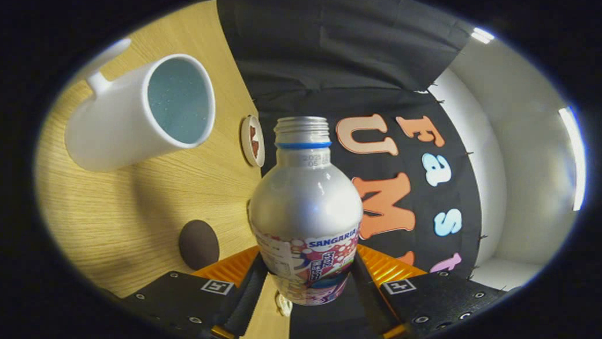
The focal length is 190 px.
teleop here, will the bottle fit between the pads at 2.4 cm open?
A) Yes B) No

B

For this photo, is the bottle or the dark coaster closer to the camera?
A) the bottle B) the dark coaster

A

